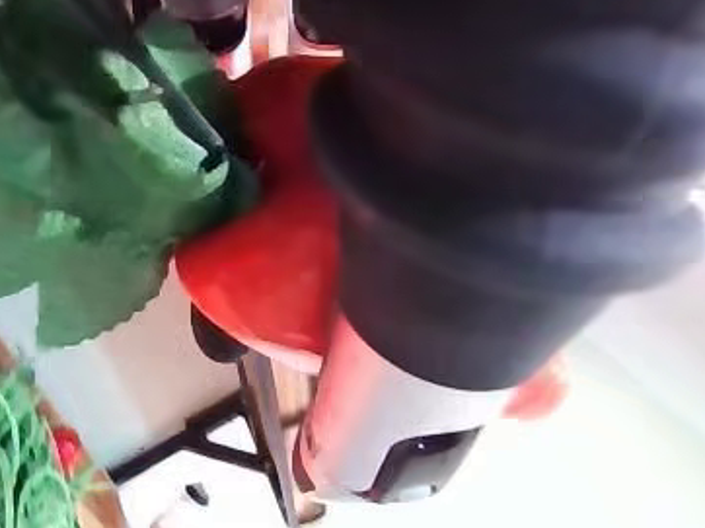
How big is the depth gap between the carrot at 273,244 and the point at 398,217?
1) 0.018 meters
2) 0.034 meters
2)
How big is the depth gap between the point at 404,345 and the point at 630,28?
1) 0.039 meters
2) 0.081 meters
1)
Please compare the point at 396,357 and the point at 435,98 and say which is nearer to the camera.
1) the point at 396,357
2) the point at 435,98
2)
